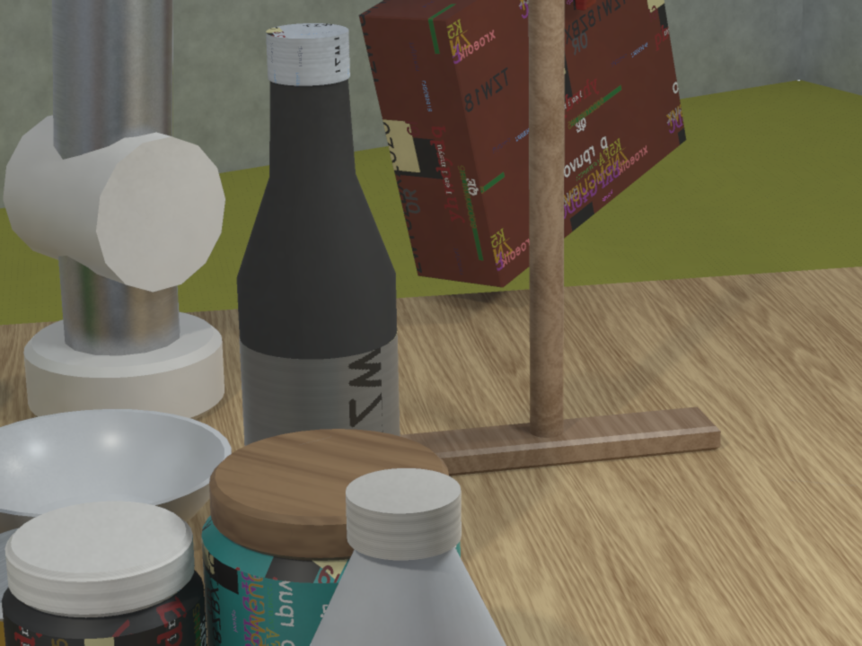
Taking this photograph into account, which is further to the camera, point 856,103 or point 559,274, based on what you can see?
point 856,103

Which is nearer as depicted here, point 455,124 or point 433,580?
point 433,580

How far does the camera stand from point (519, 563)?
87.3 centimetres

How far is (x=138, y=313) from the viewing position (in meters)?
1.020

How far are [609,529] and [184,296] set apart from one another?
2.961 meters

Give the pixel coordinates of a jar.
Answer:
[103, 579]

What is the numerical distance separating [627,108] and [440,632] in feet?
2.418

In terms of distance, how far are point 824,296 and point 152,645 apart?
2.122 ft

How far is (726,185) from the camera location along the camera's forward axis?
14.720 ft

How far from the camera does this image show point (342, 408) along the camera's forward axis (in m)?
0.782

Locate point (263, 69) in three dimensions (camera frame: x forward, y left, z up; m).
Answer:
(4.651, 0.369, 0.560)

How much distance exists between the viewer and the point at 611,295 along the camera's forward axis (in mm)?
1214

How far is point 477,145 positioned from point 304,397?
37.8cm

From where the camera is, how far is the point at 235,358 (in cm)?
112.2

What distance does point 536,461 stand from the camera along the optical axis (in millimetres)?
968

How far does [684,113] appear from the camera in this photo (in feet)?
16.845

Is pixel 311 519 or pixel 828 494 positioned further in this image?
pixel 828 494

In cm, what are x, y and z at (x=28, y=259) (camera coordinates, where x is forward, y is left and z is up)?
(405.3, 77.4, 12.2)
